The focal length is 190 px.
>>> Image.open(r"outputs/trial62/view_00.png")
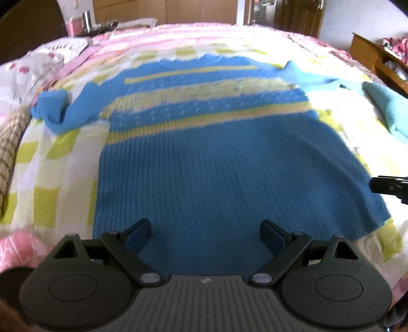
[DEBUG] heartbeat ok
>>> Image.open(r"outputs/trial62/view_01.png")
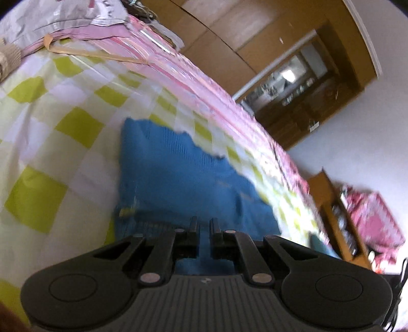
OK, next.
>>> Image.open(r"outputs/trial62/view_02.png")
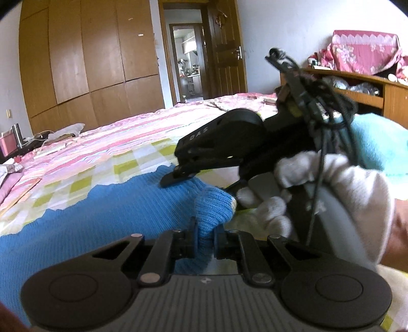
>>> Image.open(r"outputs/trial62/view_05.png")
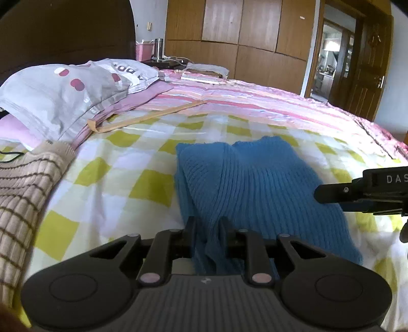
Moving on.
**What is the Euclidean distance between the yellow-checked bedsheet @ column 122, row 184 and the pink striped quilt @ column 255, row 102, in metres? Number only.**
0.618

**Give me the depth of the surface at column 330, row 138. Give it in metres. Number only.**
0.465

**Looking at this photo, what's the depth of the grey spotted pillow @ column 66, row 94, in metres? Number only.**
0.287

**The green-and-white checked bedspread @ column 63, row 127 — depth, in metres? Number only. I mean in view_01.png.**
0.174

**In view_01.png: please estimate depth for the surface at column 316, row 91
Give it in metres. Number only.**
2.544

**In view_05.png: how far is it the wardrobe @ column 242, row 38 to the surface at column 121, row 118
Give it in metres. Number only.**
1.911

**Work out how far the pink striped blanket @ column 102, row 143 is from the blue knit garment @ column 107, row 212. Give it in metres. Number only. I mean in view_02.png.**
0.550

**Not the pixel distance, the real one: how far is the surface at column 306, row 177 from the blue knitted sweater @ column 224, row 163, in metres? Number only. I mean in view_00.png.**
0.093

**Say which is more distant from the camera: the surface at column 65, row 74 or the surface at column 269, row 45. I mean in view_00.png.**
surface at column 269, row 45

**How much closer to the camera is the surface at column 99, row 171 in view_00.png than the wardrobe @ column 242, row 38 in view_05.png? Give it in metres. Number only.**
1.442

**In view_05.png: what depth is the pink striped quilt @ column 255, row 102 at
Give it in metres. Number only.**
0.683

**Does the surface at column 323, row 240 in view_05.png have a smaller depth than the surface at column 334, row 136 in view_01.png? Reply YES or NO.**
YES

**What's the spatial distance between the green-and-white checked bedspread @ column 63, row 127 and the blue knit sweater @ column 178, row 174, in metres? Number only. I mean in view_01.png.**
0.168

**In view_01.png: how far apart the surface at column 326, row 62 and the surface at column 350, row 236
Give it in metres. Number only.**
2.882

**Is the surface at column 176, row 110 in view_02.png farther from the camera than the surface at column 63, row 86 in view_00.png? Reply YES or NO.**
YES

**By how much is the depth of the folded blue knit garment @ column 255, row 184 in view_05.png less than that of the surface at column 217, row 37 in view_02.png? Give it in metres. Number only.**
2.107

